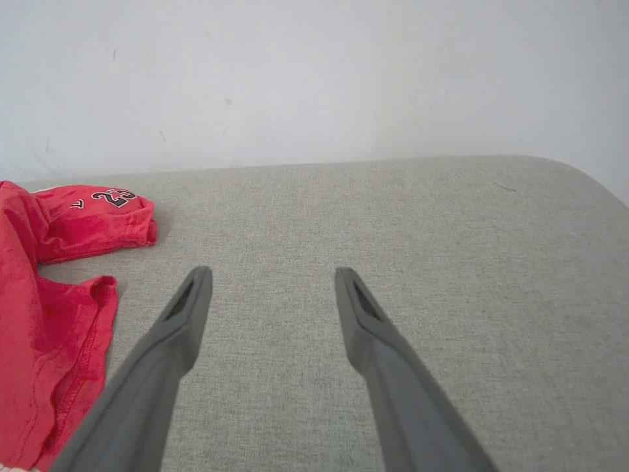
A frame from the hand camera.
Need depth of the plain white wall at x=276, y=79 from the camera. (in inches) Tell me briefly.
The plain white wall at x=276, y=79 lies at roughly 17.7 inches from the camera.

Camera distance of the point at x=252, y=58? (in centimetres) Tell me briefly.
The point at x=252, y=58 appears at a camera distance of 42.9 centimetres.

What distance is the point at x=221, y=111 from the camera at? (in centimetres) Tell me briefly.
The point at x=221, y=111 is at a depth of 47.9 centimetres.

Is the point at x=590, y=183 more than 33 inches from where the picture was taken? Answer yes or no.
No

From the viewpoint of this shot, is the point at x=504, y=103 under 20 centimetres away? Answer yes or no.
No

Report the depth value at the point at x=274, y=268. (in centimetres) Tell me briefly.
Along the camera's viewing axis, the point at x=274, y=268 is 25.6 centimetres out.

